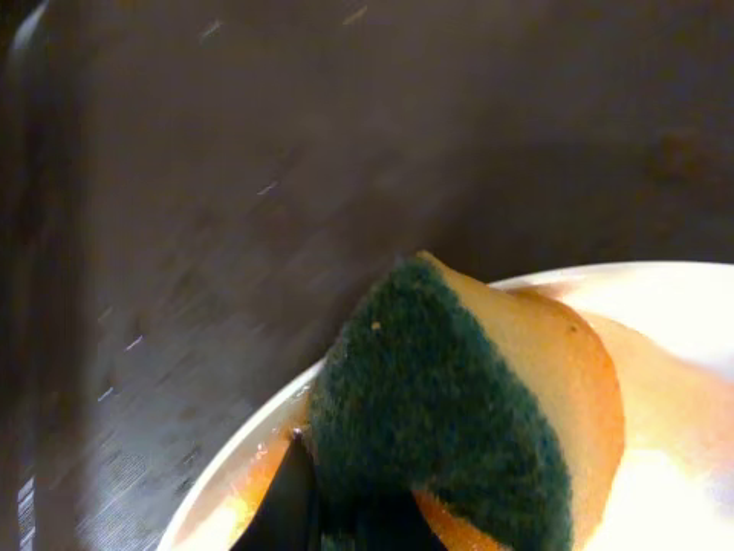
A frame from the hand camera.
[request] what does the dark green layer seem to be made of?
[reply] rough scouring pad material
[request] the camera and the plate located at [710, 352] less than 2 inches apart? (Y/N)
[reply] N
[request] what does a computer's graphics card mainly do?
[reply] renders images for the display
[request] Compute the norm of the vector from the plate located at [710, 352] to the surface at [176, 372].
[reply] Somewhere around 4.1 inches.
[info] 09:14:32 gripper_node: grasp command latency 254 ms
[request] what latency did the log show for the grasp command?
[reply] the log showed a latency of 254 ms.
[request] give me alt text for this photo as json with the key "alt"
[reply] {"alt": "close-up of a yellow and green sponge over a white plate on a dark, scratched surface"}
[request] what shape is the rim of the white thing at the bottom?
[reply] its rim is curved, like part of a circle.
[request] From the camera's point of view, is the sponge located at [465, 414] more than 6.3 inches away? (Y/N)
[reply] N
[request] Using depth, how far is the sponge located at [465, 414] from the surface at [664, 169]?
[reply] Around 2.5 inches, point to point.
